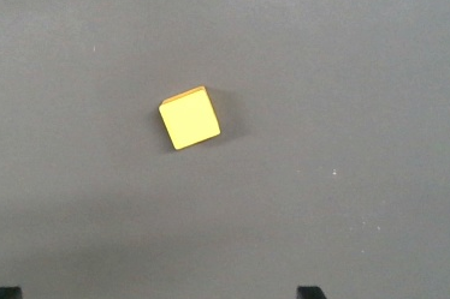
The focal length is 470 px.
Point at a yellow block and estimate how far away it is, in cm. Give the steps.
Pixel: (187, 113)
Edge pixels: (166, 127), (212, 109)
Span in pixels = √((212 - 166)² + (127 - 109)²) = 49 px
Actual span ≈ 5.1 cm
Distance = focal length · actual span / span in pixels = 470 · 5.1 / 49 = 48.9 cm
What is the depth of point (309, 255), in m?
0.56
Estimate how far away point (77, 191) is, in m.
0.56
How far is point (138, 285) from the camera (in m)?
0.58
